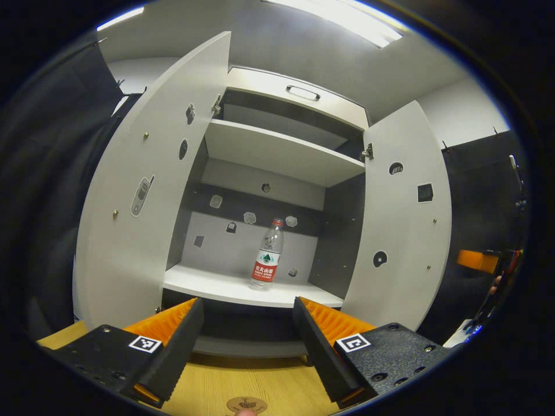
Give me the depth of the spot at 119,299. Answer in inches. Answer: It's about 5.0 in away.
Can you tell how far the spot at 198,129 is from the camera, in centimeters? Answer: 31.8 cm or so.
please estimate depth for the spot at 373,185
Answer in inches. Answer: It's about 18.4 in away.
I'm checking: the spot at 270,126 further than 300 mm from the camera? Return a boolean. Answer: True
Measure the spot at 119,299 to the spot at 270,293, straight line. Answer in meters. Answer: That's roughly 0.398 m.
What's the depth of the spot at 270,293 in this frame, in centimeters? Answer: It's roughly 45.9 cm from the lens.
